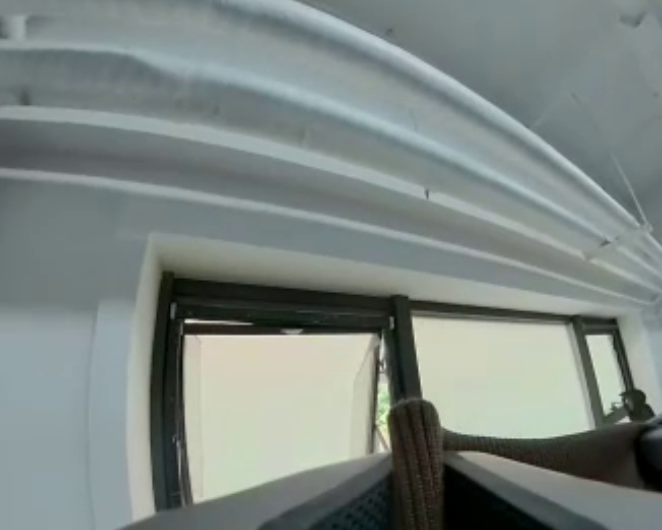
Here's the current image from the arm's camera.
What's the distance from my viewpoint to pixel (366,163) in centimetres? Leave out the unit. 90.1
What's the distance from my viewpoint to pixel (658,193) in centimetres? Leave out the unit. 245.5
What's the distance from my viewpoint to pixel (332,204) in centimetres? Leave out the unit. 112.1
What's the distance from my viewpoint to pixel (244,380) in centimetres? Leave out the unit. 120.9
